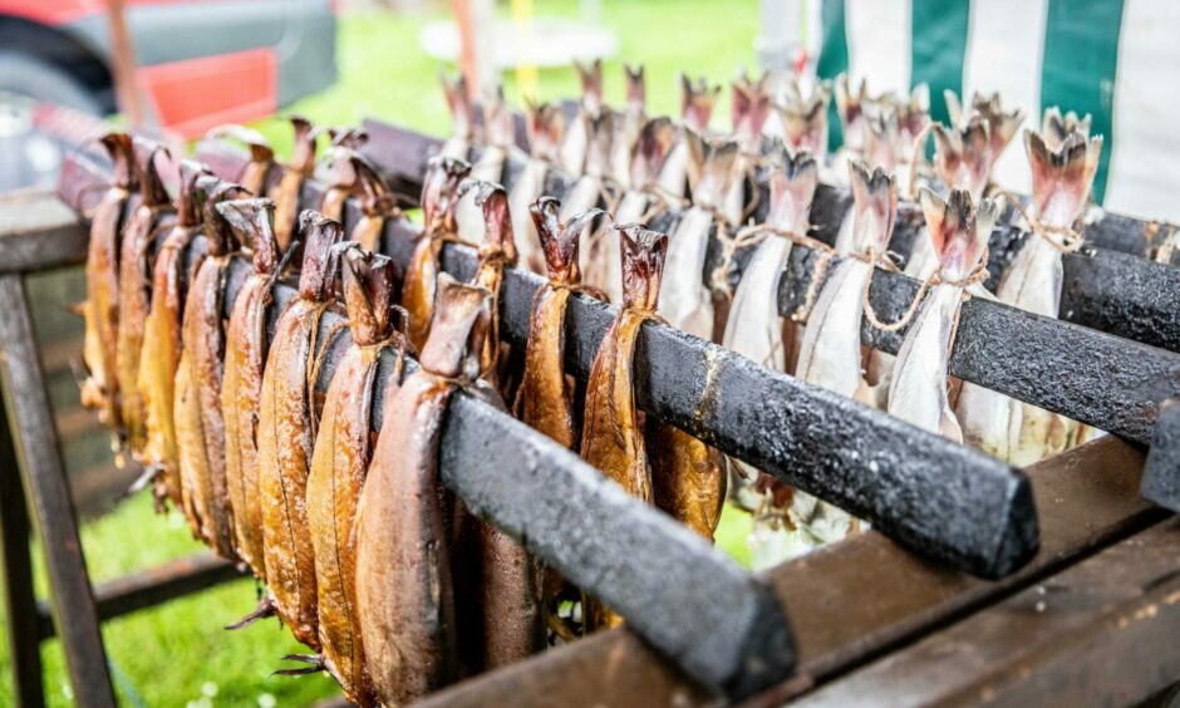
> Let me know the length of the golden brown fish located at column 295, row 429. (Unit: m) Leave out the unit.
0.310
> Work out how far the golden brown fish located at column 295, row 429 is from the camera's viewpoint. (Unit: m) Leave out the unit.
1.168
